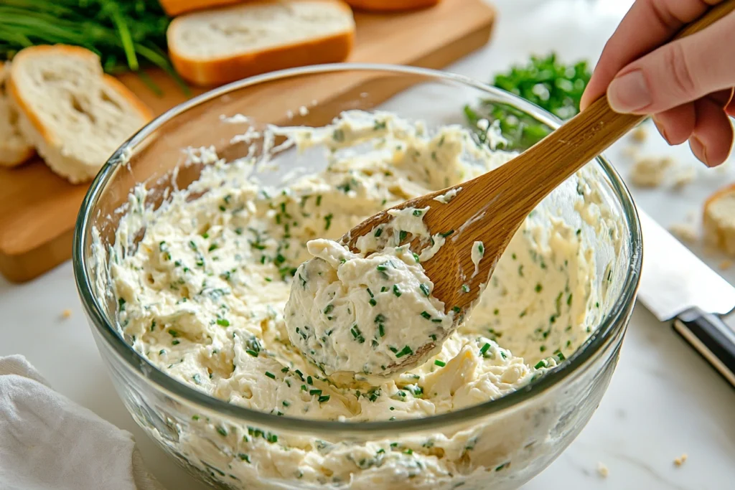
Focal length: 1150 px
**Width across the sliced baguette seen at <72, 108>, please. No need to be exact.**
5 cm

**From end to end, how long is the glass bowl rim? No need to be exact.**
20 cm

